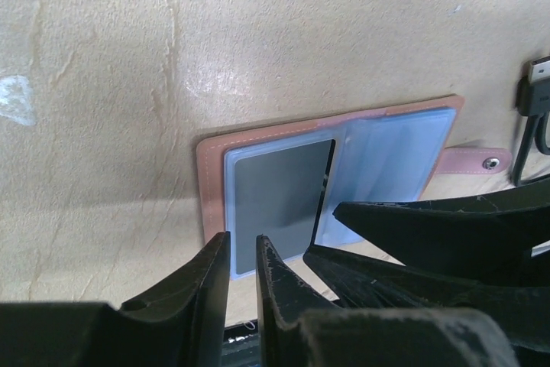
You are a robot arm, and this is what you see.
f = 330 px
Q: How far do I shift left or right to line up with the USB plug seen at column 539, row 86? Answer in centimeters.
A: Close to 18.0cm right.
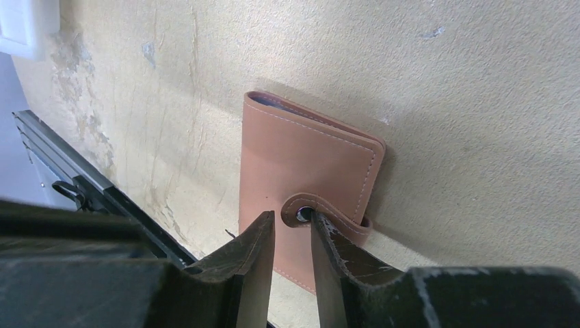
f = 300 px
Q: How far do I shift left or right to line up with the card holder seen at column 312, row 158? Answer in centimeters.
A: Close to 1.0cm right.
